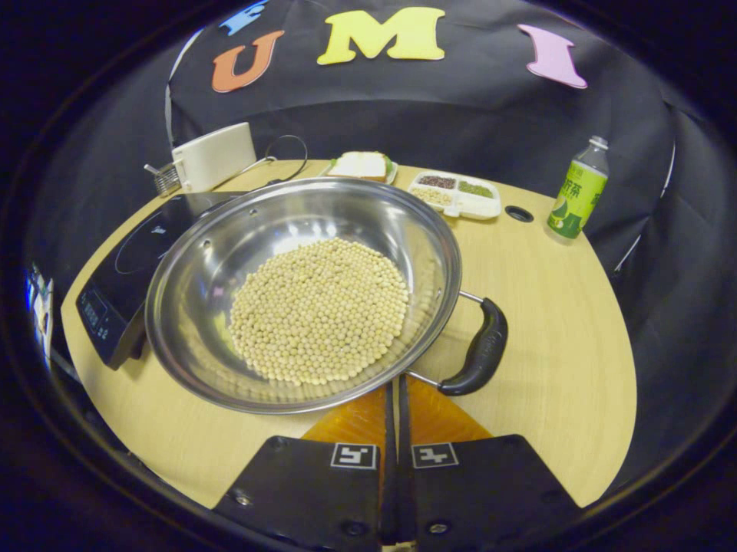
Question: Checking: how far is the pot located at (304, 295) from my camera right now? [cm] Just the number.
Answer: 22.1

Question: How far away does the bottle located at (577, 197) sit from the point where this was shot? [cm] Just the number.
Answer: 23.7

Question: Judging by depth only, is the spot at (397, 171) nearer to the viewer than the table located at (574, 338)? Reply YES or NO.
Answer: NO

